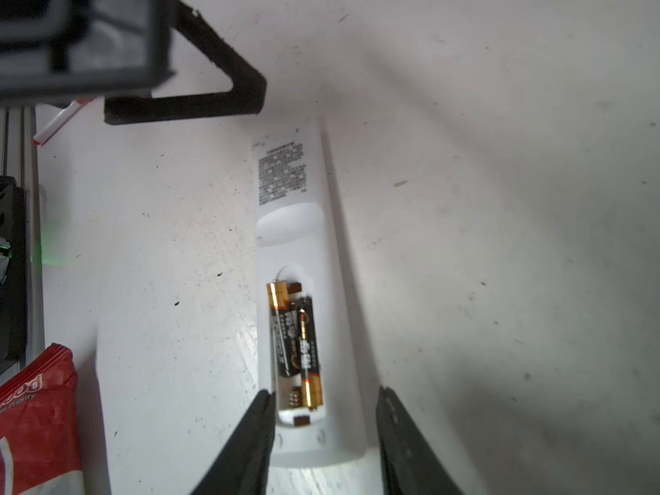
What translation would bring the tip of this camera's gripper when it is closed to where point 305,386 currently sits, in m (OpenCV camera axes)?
(-0.008, 0.010, 0.032)

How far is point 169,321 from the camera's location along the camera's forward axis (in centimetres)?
18.3

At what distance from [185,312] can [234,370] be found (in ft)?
0.173

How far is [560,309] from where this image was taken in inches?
4.82

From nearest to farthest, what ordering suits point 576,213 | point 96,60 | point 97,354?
point 96,60
point 576,213
point 97,354

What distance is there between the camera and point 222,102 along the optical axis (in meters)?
0.131

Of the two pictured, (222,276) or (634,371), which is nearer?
(634,371)

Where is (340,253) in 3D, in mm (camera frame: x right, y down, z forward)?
(6, 3, 162)

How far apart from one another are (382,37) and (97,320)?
28.9 cm

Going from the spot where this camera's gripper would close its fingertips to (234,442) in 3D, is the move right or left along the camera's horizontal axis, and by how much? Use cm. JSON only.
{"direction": "left", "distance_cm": 2.1}

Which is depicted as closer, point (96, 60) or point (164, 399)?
point (96, 60)

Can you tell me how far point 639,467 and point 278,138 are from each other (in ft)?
0.712

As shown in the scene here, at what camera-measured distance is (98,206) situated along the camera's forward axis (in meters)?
0.249

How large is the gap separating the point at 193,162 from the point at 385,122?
0.155m

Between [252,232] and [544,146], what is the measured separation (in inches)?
6.78

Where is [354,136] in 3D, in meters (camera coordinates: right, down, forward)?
(0.016, -0.070, 0.185)

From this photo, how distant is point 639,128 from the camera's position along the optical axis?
135mm

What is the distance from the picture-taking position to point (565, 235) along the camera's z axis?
0.130 metres

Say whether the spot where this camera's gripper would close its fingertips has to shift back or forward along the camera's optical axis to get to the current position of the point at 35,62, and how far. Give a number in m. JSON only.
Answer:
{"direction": "back", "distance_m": 0.053}

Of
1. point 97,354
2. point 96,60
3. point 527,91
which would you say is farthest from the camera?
point 97,354

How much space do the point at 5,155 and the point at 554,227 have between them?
1.905 ft

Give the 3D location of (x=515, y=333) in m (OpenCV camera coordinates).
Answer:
(0.082, 0.035, 0.125)

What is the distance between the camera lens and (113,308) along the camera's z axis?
20.3 cm

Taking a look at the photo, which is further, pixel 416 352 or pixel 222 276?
pixel 222 276

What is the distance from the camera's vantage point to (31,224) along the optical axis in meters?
0.273

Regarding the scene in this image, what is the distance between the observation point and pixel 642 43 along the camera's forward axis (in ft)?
0.481

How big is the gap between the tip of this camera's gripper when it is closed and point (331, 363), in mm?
32
